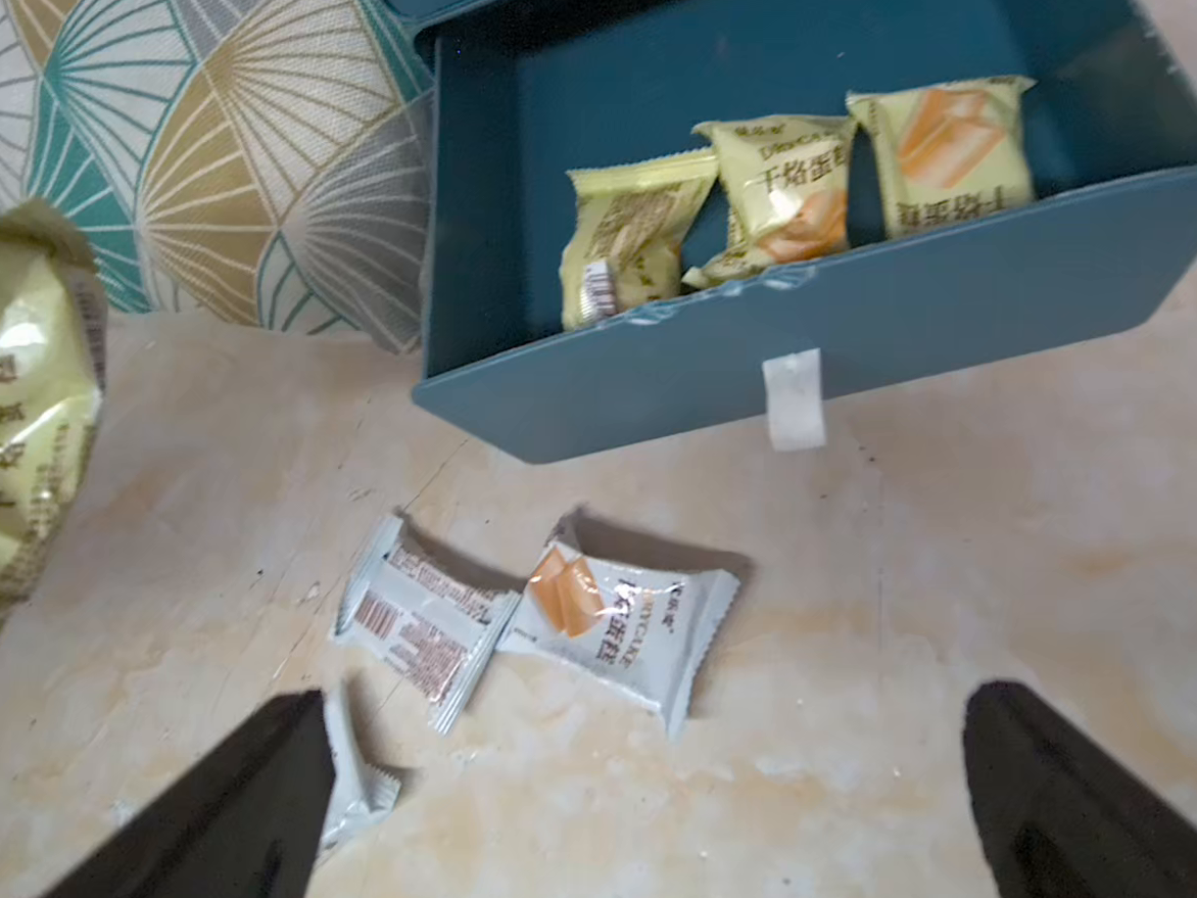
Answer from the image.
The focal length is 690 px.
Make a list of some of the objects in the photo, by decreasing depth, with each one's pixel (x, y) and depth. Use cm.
white snack packet: [440, 632]; 27.8 cm
white snack packet: [364, 794]; 26.4 cm
white snack packet: [645, 633]; 25.2 cm

